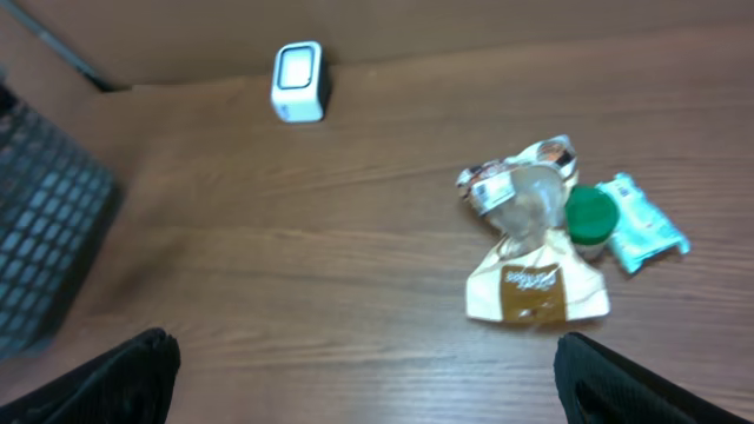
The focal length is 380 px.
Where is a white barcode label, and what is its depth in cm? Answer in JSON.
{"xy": [493, 190], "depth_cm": 47.0}
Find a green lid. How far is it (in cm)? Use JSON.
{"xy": [590, 206], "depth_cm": 42.4}
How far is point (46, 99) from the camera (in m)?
0.936
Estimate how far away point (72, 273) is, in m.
0.668
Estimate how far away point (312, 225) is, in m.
0.612
